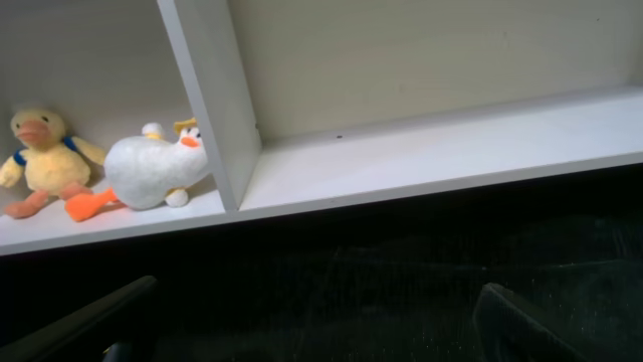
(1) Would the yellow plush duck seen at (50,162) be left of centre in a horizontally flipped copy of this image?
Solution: No.
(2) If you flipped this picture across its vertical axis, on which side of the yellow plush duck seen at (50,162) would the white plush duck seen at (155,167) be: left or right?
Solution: Left.
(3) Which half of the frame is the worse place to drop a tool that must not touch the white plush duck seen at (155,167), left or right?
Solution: Left.
